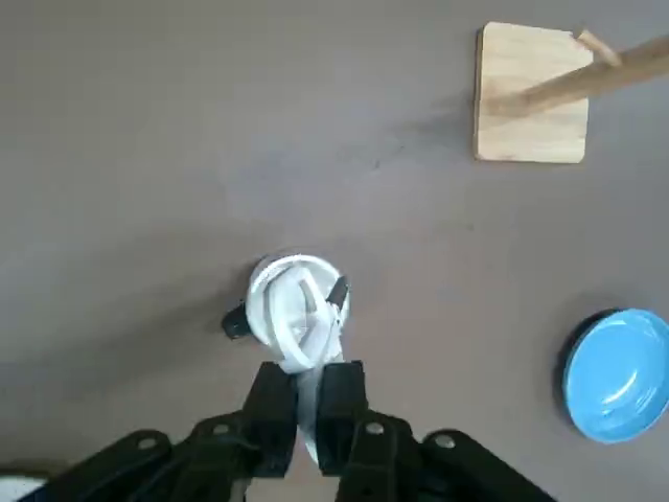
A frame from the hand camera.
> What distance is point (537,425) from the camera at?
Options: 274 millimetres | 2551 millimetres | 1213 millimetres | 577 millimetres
577 millimetres
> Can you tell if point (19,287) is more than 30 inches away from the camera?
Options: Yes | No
No
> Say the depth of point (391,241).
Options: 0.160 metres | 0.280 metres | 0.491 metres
0.491 metres
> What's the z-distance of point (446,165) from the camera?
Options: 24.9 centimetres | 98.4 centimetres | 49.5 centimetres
49.5 centimetres
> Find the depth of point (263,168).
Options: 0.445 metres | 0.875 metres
0.445 metres
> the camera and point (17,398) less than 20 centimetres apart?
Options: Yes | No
No
